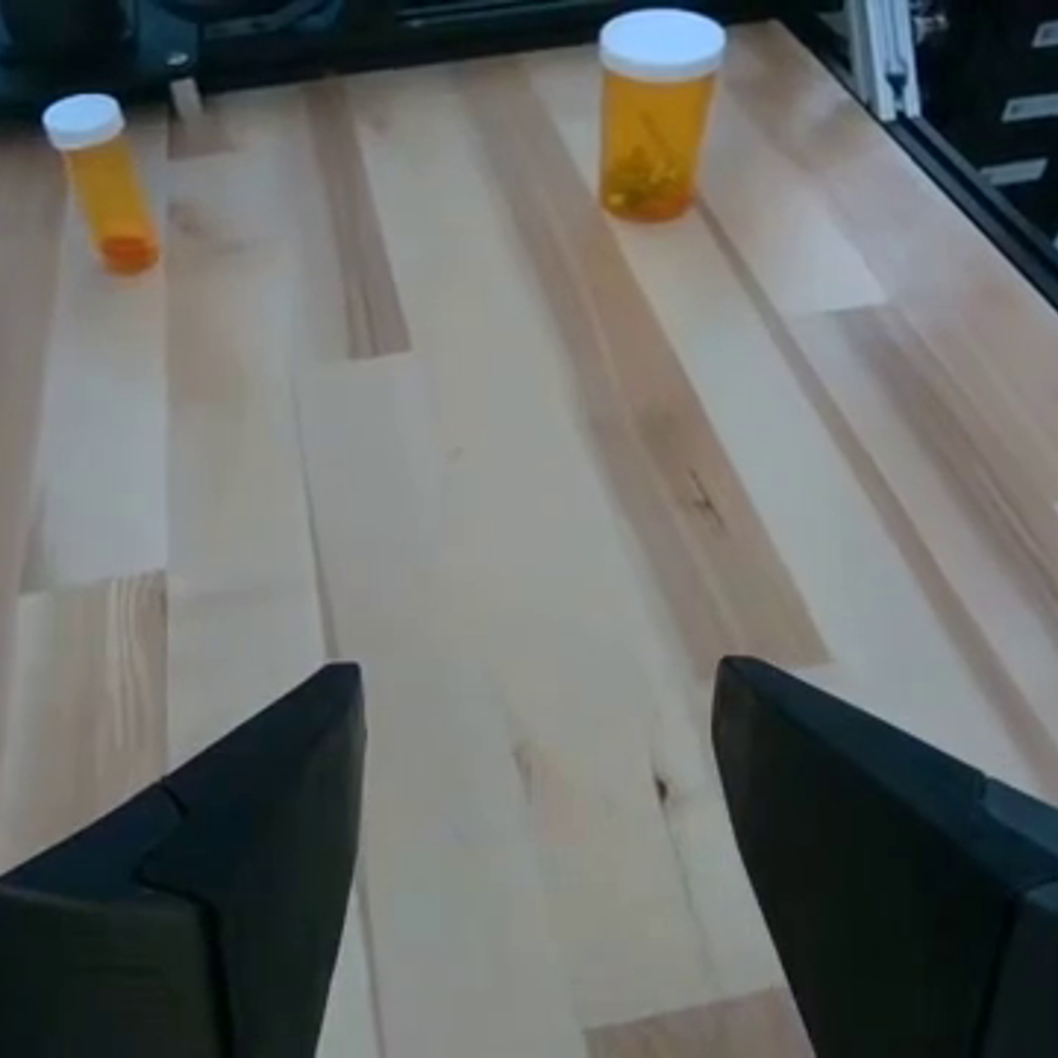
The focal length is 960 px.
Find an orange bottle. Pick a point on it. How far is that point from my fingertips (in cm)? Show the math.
Where the fingertips would meet: pixel (538, 705), depth ≈ 11.0 cm
Orange bottle: pixel (83, 127), depth ≈ 33.1 cm
Ahead = object depth − fingertip depth = 33.1 − 11.0 = 22.1 cm
Right of the fingertips ≈ -13.9 cm
Down from the fingertips ≈ -16.3 cm
Straight-line distance = √(ahead² + right² + down²) = √(22.1² + (-13.9)² + (-16.3)²) = 30.8 cm
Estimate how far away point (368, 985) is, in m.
0.21
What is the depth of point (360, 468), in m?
0.31
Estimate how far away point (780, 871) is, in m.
0.09
